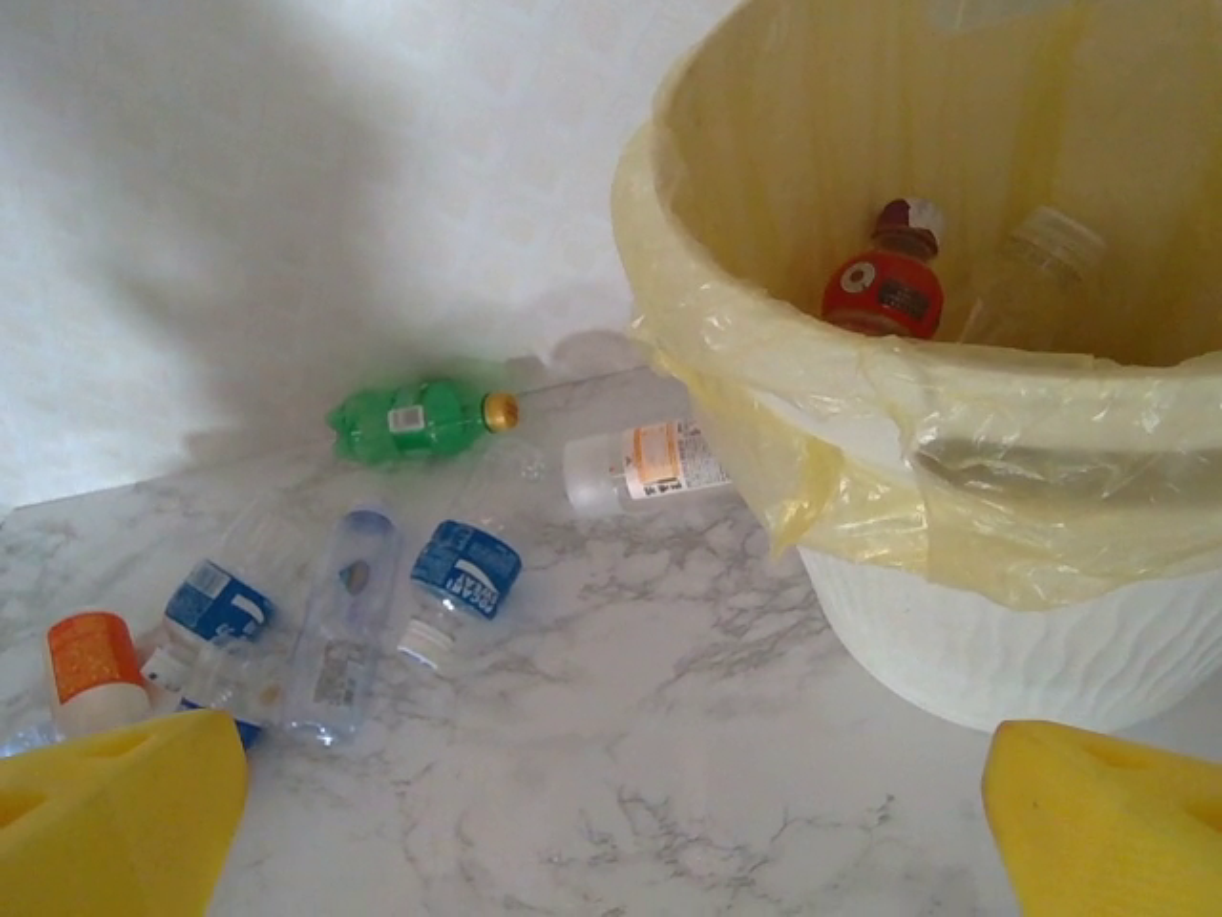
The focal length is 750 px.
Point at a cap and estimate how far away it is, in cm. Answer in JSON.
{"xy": [422, 640], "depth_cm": 47.8}
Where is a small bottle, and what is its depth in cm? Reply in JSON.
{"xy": [655, 467], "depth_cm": 49.0}
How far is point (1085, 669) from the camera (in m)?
0.29
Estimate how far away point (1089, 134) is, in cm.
33.2
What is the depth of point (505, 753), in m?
0.46
